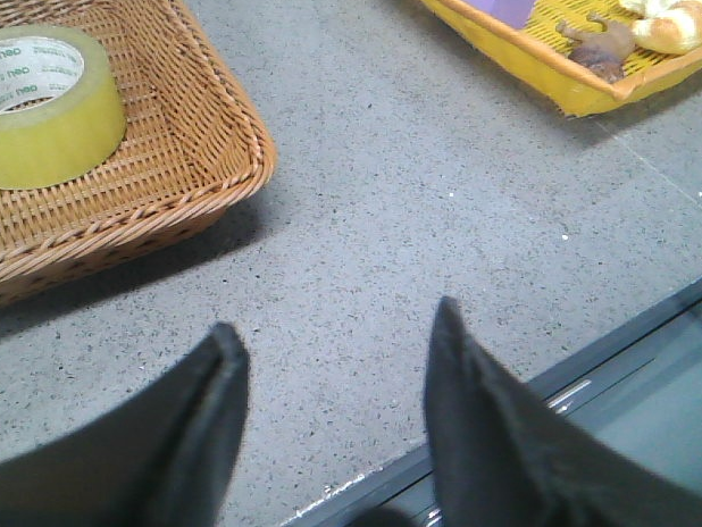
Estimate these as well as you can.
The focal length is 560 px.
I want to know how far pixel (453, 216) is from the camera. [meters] about 0.380 m
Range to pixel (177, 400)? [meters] about 0.084 m
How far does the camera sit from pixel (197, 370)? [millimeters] about 93 mm
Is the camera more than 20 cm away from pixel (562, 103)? yes
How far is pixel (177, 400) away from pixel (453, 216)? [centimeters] about 31.6 cm
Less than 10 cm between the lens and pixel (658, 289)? no
